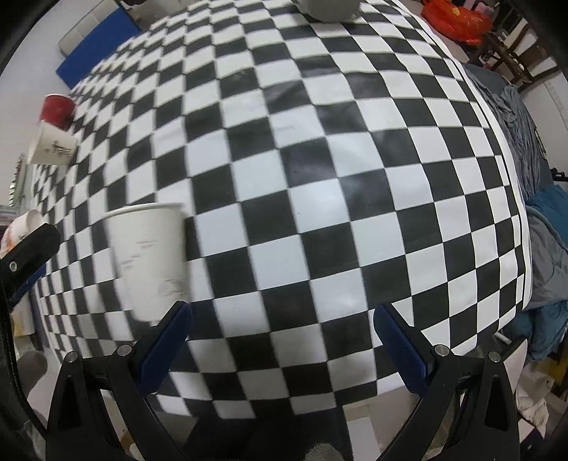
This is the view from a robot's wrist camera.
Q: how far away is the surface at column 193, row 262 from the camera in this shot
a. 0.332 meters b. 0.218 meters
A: b
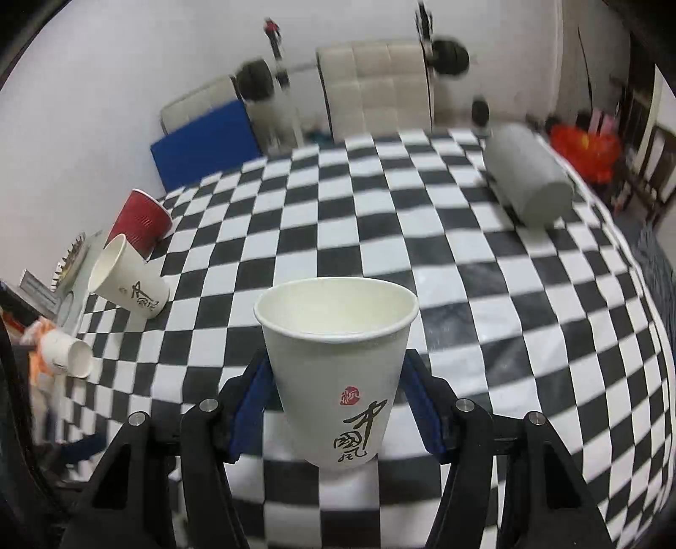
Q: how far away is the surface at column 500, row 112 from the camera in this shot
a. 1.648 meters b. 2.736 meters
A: a
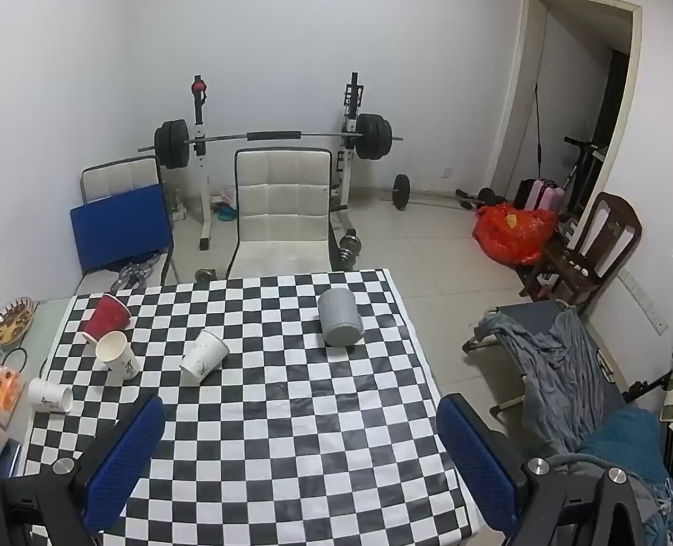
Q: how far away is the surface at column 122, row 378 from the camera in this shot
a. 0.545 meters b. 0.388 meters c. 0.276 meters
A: a
